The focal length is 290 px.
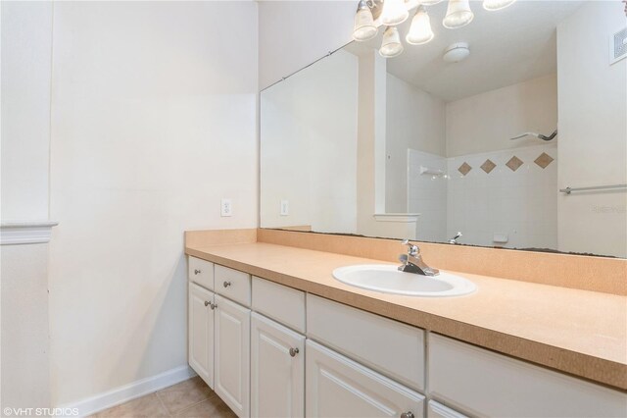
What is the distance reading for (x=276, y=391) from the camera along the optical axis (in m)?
1.12

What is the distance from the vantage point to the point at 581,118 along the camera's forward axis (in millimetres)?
935

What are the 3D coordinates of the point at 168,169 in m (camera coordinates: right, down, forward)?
(-0.89, -0.24, 1.78)

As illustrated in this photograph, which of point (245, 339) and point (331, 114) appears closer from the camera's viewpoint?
point (245, 339)

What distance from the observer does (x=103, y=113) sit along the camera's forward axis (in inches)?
61.8

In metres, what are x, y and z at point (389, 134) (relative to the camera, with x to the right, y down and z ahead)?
(0.40, -0.39, 1.53)

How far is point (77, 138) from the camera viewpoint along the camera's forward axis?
149cm

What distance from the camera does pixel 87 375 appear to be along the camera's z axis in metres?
1.53

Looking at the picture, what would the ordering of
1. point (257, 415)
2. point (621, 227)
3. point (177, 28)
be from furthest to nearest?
point (177, 28)
point (257, 415)
point (621, 227)

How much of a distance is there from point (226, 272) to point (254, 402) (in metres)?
0.57

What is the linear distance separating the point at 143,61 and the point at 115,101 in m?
0.30

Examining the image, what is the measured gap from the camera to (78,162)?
1.50m

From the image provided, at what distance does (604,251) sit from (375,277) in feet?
2.35

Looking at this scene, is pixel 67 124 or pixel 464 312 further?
pixel 67 124

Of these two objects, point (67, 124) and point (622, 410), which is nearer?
point (622, 410)

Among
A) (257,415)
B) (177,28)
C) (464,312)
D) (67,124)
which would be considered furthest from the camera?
(177,28)

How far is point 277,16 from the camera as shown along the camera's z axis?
2041 mm

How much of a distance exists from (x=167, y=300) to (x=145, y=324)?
0.16 metres

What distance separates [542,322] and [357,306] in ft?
1.38

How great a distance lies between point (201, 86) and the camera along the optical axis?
6.28 feet

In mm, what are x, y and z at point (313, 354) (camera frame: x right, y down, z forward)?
(2, 484, 970)

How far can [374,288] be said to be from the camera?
0.85 meters

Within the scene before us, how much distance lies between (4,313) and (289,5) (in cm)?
227
